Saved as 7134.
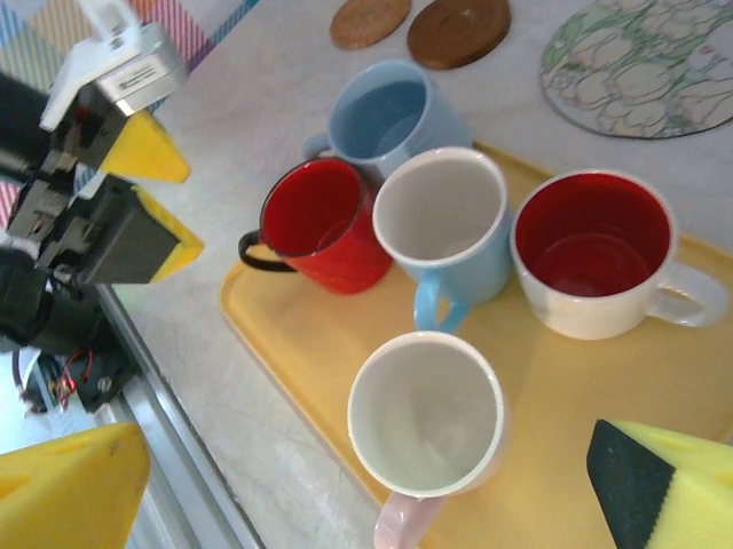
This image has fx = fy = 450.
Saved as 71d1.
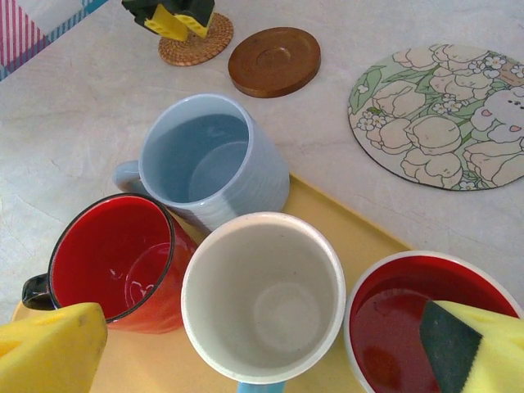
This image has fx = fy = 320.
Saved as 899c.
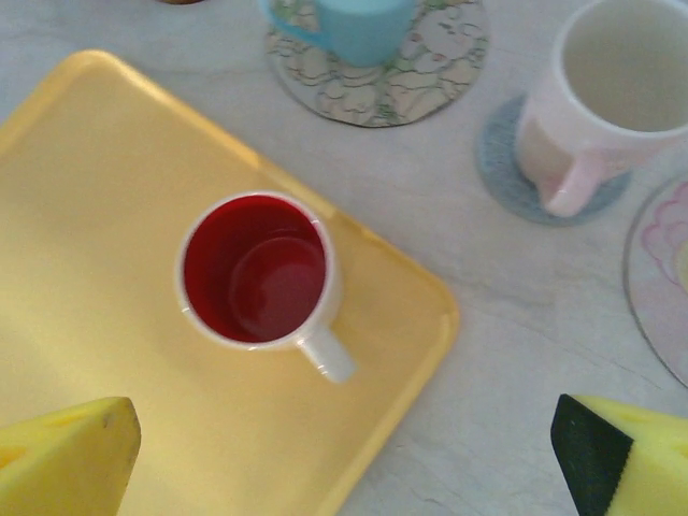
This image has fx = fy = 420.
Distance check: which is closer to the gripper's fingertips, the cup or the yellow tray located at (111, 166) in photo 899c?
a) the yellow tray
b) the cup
b
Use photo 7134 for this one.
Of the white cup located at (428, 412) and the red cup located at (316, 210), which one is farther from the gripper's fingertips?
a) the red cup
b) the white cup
a
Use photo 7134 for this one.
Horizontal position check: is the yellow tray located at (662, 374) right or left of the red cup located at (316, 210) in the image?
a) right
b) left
a
